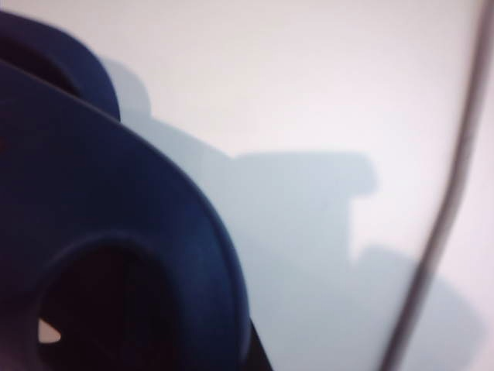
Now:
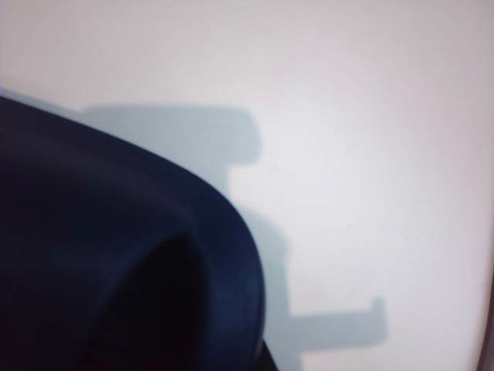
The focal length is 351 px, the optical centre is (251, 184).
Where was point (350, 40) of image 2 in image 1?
out of view
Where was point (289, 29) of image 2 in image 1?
out of view
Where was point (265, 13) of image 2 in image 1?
out of view
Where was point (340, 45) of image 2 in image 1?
out of view
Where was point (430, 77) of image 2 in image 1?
out of view
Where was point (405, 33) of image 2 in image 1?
out of view
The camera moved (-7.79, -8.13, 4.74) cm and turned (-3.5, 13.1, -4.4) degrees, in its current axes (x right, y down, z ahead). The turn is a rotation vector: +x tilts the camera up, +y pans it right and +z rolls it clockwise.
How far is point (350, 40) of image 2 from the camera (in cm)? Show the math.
Same point in image 1: out of view, so can't triangulate
Depth ≈ 19.2 cm
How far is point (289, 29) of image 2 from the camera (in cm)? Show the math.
Same point in image 1: out of view, so can't triangulate
Depth ≈ 18.8 cm
